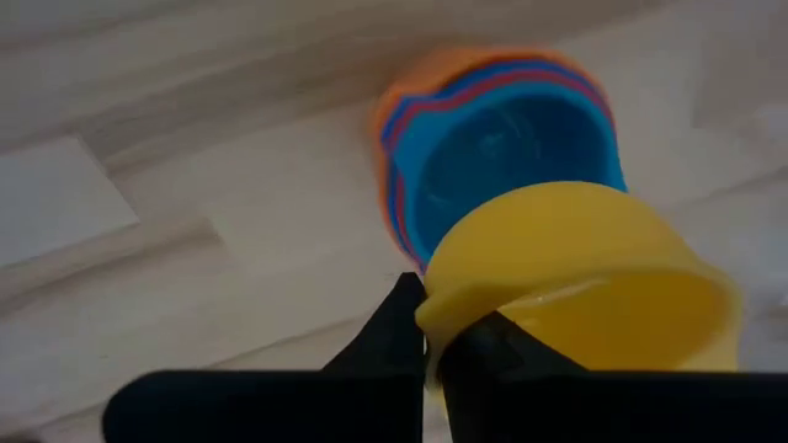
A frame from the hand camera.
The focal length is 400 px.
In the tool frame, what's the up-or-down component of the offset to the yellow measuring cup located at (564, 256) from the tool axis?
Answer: up: 1.8 centimetres
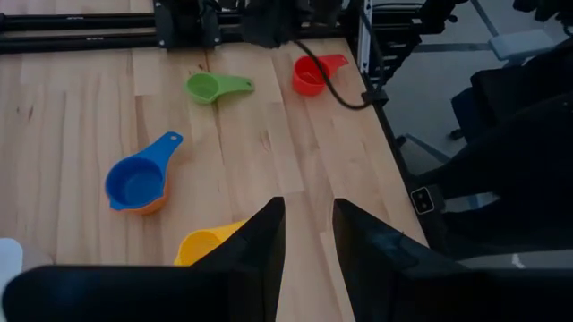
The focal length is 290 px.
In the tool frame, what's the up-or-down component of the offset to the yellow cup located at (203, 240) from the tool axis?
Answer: down: 20.4 centimetres
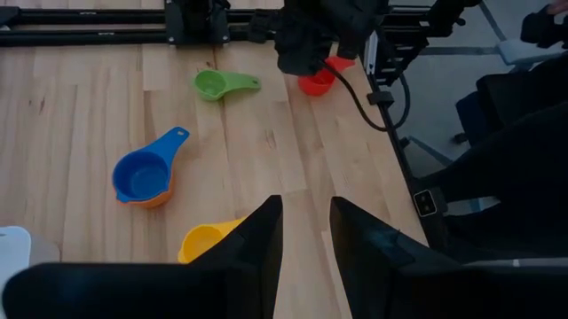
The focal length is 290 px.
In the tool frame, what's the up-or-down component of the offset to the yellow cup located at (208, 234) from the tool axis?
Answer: down: 20.0 centimetres
